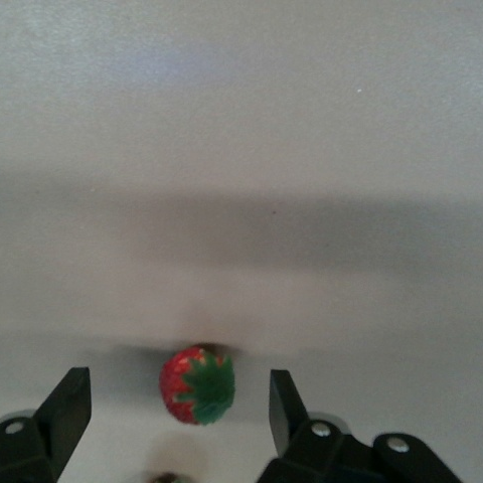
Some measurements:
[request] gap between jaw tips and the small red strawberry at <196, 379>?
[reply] 0.8cm.
